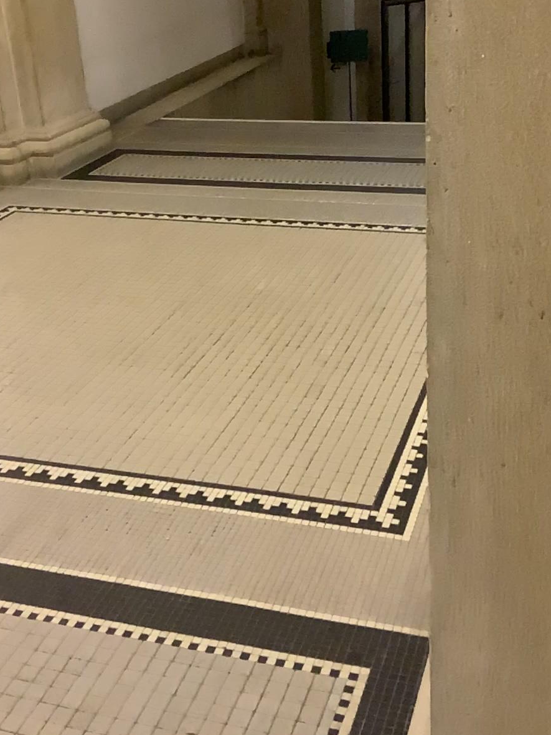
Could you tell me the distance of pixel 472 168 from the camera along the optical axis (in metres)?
1.08

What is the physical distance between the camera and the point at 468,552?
131 cm

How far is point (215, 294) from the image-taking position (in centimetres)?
403

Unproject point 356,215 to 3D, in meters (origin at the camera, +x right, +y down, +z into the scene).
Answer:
(0.40, -0.74, 4.82)

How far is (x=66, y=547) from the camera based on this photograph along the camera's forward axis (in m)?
2.59

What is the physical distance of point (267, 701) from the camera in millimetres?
2076

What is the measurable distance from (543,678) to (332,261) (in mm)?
3070

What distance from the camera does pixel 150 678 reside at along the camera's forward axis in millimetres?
2159

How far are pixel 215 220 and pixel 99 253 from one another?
645mm

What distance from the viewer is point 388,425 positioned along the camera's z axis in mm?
3025

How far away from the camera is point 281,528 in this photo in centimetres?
260

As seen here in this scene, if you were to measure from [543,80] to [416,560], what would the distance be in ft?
5.17

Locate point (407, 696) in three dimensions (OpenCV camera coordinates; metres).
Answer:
(0.26, 0.65, 2.05)

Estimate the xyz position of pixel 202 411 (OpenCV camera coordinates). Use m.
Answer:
(-0.23, 0.14, 3.18)

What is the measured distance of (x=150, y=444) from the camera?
9.89 ft
